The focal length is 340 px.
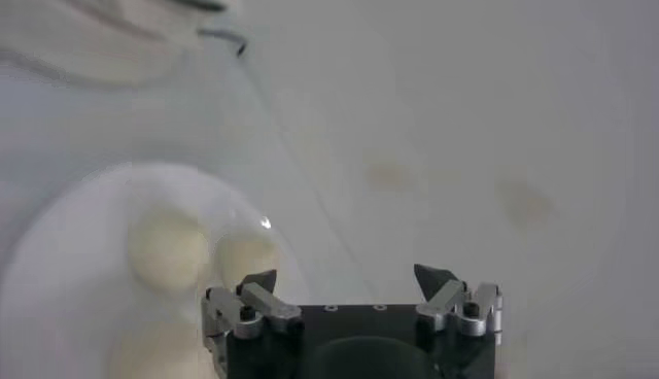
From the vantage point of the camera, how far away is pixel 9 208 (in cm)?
27.0

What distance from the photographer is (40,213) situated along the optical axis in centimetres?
28.5

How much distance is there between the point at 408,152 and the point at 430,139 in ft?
0.143

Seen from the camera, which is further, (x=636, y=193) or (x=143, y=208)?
(x=636, y=193)

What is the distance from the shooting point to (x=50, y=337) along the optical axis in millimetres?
238

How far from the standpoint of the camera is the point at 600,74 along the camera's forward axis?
47.0cm

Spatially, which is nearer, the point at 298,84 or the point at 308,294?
the point at 308,294

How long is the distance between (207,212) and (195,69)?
12.46 inches

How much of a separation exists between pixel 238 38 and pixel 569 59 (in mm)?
565

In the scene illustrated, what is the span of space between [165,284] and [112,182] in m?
0.114

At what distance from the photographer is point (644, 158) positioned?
1.540 feet

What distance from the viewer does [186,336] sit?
0.322 meters

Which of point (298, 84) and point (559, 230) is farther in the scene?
point (298, 84)

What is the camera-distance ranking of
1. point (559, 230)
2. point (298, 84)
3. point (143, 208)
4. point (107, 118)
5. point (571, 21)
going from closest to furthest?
1. point (143, 208)
2. point (107, 118)
3. point (571, 21)
4. point (559, 230)
5. point (298, 84)

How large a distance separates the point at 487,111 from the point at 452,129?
5.8 cm

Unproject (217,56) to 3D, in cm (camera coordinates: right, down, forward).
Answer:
(-22.9, -27.9, 67.6)

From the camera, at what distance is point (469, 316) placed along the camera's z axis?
0.151 m

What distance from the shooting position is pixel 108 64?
0.354 metres

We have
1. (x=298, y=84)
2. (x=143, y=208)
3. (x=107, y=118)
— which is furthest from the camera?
(x=298, y=84)

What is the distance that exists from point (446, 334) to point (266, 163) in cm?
51.0

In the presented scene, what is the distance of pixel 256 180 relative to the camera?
56.3 cm

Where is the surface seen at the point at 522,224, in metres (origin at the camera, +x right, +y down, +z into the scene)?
(0.306, 0.045, 0.541)

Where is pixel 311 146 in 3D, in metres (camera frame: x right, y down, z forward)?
(-0.039, -0.093, 0.648)
